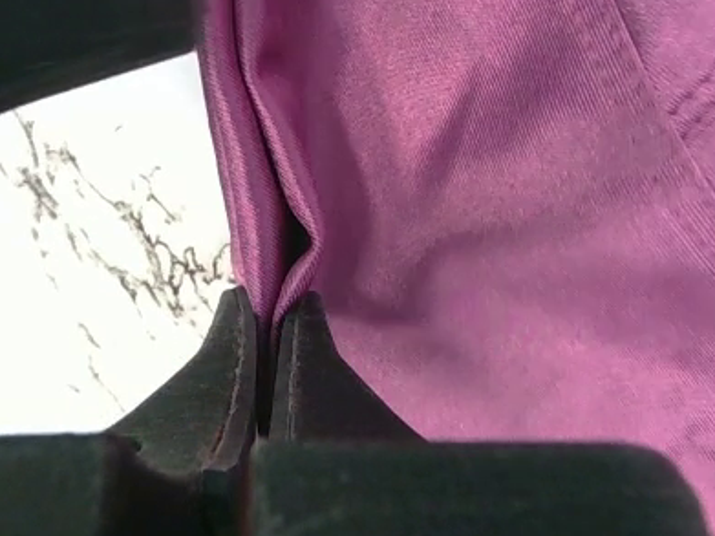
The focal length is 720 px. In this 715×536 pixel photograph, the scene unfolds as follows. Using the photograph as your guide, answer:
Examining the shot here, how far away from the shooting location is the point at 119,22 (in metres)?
0.087

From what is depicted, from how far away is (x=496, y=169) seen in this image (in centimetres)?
13.5

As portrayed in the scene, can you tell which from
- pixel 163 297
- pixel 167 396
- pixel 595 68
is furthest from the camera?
pixel 163 297

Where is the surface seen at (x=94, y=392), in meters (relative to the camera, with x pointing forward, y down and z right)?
(0.199, 0.035, -0.074)

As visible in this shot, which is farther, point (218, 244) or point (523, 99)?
point (218, 244)

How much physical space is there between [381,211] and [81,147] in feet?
0.251

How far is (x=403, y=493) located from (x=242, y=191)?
108 millimetres

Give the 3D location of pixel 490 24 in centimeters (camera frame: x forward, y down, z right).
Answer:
(12.5, -4.3, 2.3)

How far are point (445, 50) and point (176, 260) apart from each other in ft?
0.269

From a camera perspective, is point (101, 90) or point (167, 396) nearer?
point (167, 396)

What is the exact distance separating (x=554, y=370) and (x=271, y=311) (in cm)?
5.8

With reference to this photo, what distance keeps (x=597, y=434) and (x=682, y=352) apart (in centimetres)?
2.5

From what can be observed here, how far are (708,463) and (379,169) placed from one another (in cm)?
8.4

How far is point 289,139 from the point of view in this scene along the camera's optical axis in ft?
0.447

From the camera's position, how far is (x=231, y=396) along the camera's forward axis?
3.55 inches

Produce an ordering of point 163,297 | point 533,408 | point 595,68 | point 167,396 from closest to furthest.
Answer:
point 167,396 < point 595,68 < point 533,408 < point 163,297

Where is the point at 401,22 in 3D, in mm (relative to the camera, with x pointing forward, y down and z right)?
(132, -46, 8)

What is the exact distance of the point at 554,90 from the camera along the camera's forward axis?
127 mm

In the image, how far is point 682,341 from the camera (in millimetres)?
136

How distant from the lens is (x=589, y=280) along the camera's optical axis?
5.39 inches

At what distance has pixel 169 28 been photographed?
9.2 cm

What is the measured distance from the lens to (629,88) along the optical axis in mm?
123
